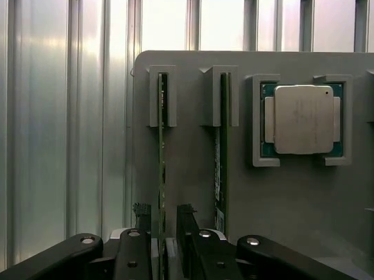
**Question:** So how far away from us is the square processor at [304, 118] in this picture?
**Answer:** 16.8 centimeters.

**Question:** Exceeds 5.5 centimeters in width: the square processor at [304, 118]? Return a boolean.
**Answer:** False

**Question:** Straight-line distance, the square processor at [304, 118] to the ram at [161, 146]?
**Answer:** 9.1 centimeters.

**Question:** what depth is the ram at [161, 146] at
**Answer:** 15.8 centimeters.

